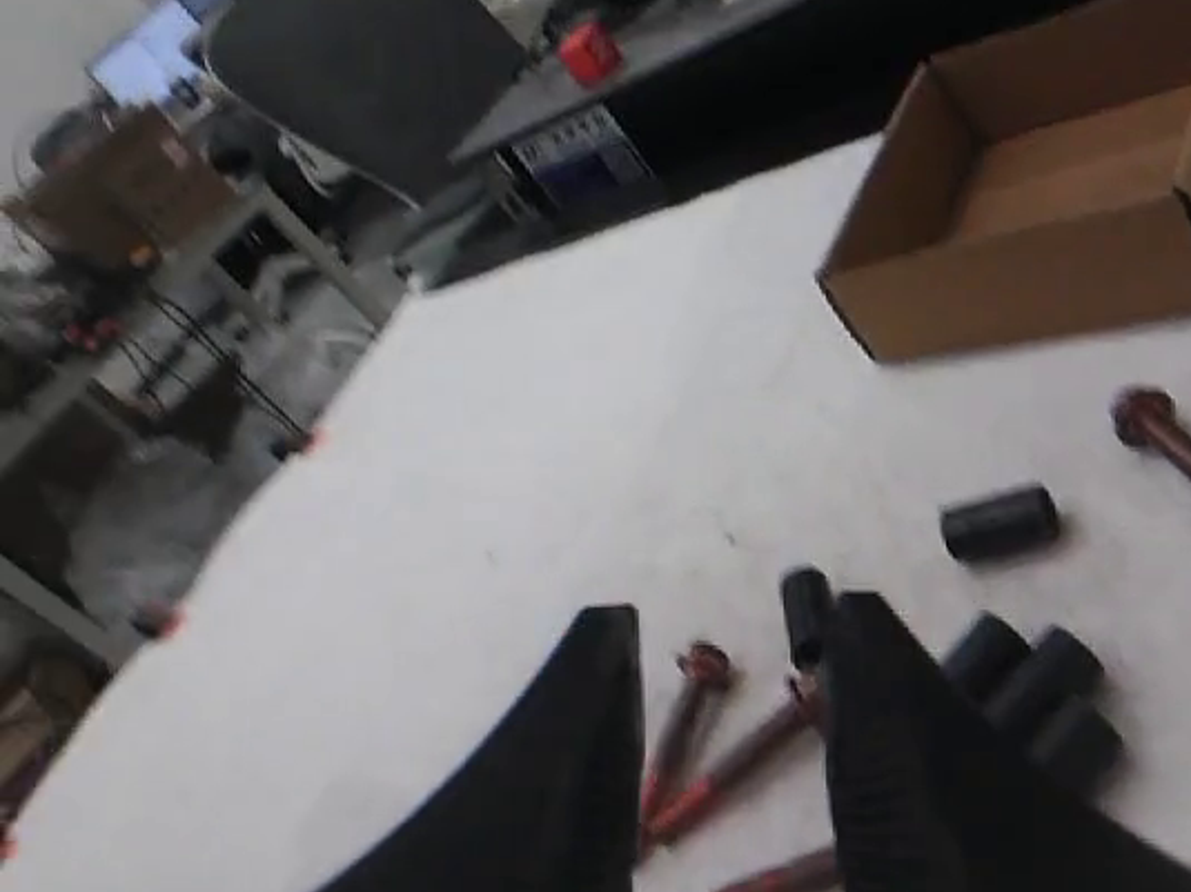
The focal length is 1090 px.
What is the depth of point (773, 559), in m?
0.391
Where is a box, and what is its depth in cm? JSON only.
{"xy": [1065, 181], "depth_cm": 45.1}
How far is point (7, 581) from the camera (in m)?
1.673
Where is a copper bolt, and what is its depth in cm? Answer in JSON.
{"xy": [704, 666], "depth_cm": 36.1}
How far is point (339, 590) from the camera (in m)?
0.584
